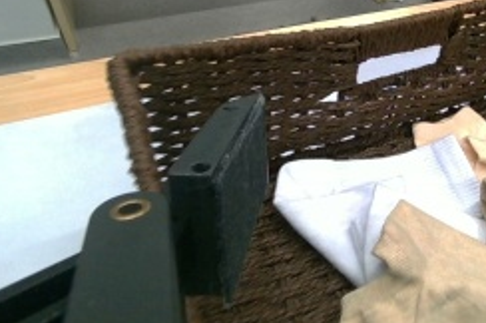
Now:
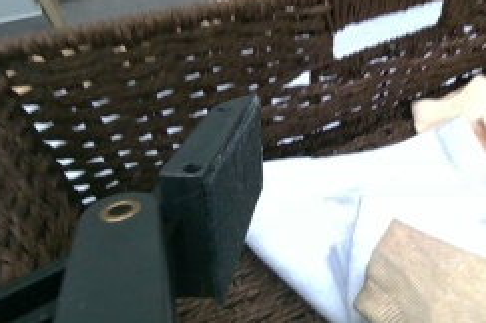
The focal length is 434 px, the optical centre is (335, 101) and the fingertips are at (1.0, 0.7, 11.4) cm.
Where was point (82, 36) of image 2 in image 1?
[193, 51]
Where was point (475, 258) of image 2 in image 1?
[459, 233]
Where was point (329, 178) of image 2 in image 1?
[348, 176]
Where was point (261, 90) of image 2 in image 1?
[302, 103]
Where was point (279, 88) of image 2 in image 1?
[315, 103]
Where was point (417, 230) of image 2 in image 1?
[417, 208]
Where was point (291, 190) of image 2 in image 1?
[319, 182]
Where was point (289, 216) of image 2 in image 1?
[318, 199]
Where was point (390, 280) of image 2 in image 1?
[399, 235]
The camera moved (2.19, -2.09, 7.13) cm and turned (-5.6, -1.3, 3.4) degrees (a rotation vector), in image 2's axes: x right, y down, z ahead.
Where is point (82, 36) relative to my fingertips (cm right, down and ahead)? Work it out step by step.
In image 1: (193, 51)
Lens distortion: small
With the camera's turn undone = (193, 51) rotated by (5.6, 1.3, -3.4) degrees = (198, 16)
Disparity in x = 198 - 82 = 116 px
Pixels from centre = 198 - 335 = -137 px
Depth = (focal length × move right - pixels from centre × move ahead) / disparity = (434 × 2.19 - (-137) × 7.13) / 116 = (950.46 - (-976.81)) / 116 = 1927.27 / 116 = 16.6 cm
Right of the camera = (x - centre x) × depth / focal length = (82 - 335) × 16.6 / 434 = -9.7 cm
Down from the camera = (y - centre y) × depth / focal length = (36 - 101) × 16.6 / 434 = -2.5 cm
Offset = (right, down, depth) - fingertips = (-9.7, -2.5, 16.6) - (1.0, 0.7, 11.4) = (-10.7, -3.2, 5.2) cm
If I closed now, would that point be between the fingertips? no
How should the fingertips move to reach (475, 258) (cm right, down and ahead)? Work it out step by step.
In image 1: (459, 233)
Lens distortion: small
With the camera's turn undone = (459, 233) rotated by (5.6, 1.3, -3.4) degrees = (473, 181)
Disparity in y = 181 - 258 = -77 px
Pixels from centre = 181 - 101 = 80 px
Depth = (focal length × move down - pixels from centre × move ahead) / disparity = (434 × (-2.09) - 80 × 7.13) / (-77) = (-907.06 - 570.4) / (-77) = -1477.46 / (-77) = 19.2 cm
Right of the camera = (x - centre x) × depth / focal length = (475 - 335) × 19.2 / 434 = 6.2 cm
Down from the camera = (y - centre y) × depth / focal length = (258 - 101) × 19.2 / 434 = 6.9 cm
Offset = (right, down, depth) - fingertips = (6.2, 6.9, 19.2) - (1.0, 0.7, 11.4) = (5.2, 6.2, 7.8) cm
If I closed now, would that point be between the fingertips? no
